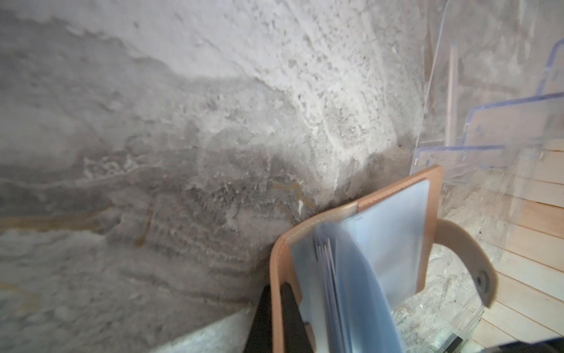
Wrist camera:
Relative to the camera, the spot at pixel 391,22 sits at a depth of 9 centimeters.
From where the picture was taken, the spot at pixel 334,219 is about 11 centimeters away.
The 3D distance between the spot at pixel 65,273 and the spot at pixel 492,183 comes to 40 centimeters.
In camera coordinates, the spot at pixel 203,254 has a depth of 8 centimeters.
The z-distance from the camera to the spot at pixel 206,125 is 6 centimeters.
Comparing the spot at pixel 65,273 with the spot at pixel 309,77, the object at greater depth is the spot at pixel 309,77.
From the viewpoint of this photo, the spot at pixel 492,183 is 26 centimeters away.
